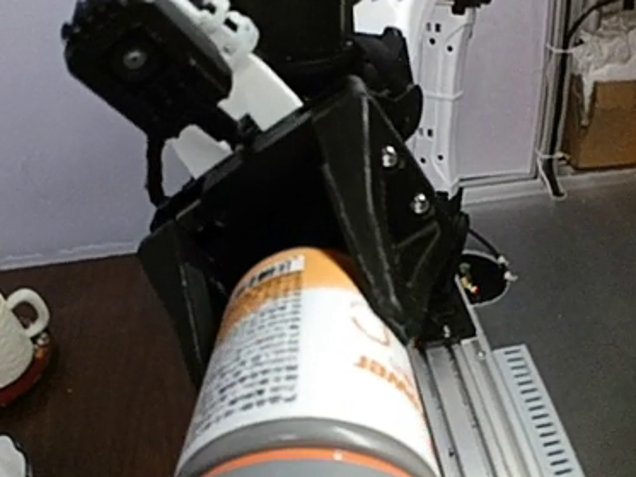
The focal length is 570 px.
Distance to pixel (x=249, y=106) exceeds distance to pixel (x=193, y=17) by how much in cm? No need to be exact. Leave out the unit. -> 3
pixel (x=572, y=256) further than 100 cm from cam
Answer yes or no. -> no
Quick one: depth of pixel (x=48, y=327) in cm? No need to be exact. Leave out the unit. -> 68
